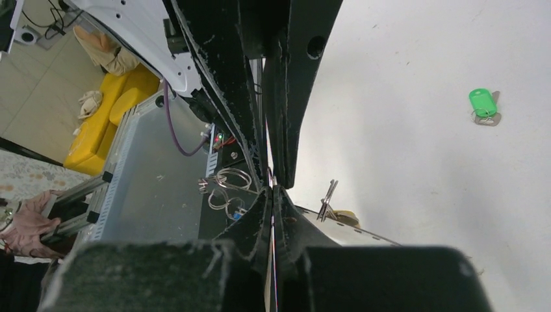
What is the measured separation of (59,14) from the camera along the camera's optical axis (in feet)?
2.27

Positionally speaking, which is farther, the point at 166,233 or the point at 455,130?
the point at 166,233

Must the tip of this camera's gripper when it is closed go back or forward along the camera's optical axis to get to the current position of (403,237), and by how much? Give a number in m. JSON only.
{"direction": "forward", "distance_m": 0.181}

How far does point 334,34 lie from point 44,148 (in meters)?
2.68

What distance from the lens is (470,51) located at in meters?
0.40

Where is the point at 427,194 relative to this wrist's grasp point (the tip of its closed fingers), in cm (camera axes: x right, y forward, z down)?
(18.7, 19.1, 2.6)

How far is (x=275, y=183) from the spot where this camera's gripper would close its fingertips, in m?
0.006

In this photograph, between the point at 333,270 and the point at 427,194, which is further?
the point at 427,194

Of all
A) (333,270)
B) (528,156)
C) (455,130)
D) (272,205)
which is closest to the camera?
(333,270)

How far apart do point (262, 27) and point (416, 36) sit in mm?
461

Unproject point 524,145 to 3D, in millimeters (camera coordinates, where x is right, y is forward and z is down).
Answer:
(279, 311, -15)

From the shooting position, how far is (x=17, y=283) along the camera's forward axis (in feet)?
2.77

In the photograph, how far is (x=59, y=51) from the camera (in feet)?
8.59

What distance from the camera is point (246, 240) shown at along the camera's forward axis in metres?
0.08

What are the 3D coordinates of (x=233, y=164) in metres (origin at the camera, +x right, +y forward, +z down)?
(-0.082, 0.548, 0.012)

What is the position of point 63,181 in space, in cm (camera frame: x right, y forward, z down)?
(-173.4, 226.9, 18.4)

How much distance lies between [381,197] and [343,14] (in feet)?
1.44

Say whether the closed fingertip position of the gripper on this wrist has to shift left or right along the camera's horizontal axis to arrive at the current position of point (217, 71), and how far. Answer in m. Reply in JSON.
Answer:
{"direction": "left", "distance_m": 0.021}

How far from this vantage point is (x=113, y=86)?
8.892 feet

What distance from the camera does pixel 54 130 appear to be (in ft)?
7.90

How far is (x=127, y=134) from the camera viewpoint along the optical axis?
0.90 m

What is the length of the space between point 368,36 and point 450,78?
19.7cm

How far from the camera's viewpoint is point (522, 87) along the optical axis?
34.3cm

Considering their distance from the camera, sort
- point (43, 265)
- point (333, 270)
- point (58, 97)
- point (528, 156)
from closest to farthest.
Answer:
point (333, 270), point (528, 156), point (43, 265), point (58, 97)

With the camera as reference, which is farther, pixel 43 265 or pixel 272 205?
pixel 43 265

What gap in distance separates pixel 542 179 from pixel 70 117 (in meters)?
3.16

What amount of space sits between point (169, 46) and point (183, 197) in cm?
47.7
